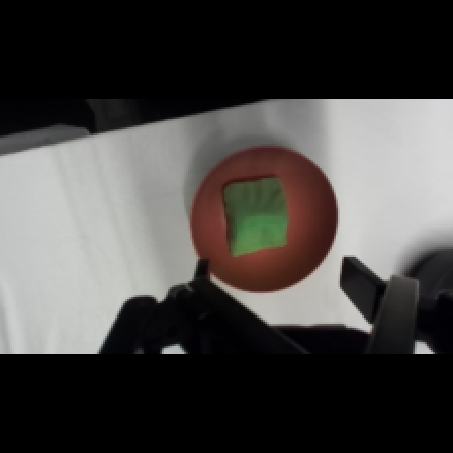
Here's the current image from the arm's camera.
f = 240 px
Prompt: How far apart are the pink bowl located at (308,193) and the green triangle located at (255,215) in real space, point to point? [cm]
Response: 7.5

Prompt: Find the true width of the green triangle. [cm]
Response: 7.3

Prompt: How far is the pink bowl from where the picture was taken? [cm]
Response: 31.2

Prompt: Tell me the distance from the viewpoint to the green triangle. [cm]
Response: 30.1

